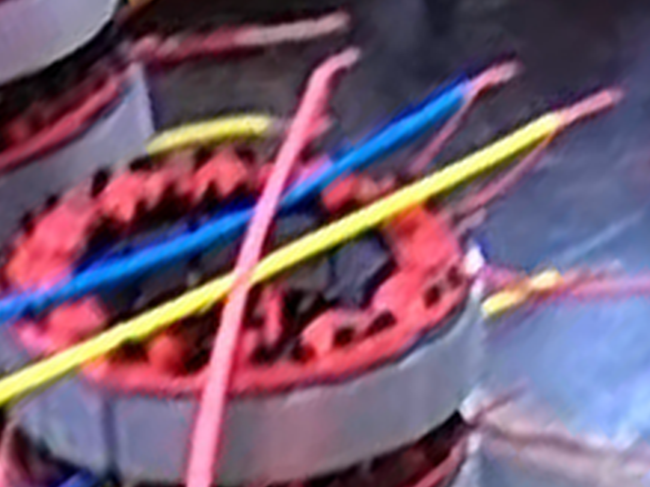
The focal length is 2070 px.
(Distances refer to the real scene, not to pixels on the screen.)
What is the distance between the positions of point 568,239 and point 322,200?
21.09 inches

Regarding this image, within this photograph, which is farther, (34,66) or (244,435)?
(34,66)

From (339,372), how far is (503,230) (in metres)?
0.589

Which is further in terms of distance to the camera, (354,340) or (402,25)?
(402,25)

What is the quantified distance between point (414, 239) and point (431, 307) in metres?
0.026

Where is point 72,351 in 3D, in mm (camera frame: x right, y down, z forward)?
(-42, 18, 347)

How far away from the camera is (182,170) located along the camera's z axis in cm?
40.7

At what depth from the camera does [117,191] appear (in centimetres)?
40.0

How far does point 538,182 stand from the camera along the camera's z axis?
1.001 meters

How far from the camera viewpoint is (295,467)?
350 mm

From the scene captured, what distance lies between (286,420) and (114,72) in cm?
11.5

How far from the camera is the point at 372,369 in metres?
0.348

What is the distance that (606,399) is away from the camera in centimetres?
81.0

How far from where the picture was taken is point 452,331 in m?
0.363

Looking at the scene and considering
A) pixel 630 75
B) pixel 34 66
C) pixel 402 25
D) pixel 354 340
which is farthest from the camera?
pixel 402 25

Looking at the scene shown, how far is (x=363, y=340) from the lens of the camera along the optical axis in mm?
347

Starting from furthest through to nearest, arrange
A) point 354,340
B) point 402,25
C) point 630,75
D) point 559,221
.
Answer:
1. point 402,25
2. point 630,75
3. point 559,221
4. point 354,340

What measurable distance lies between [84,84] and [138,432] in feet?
0.356

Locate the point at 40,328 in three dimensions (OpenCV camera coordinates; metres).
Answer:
(-0.049, 0.014, 0.353)

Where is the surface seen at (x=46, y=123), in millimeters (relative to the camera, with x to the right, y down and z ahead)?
(-57, -25, 423)

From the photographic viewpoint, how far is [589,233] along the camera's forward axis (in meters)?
0.928
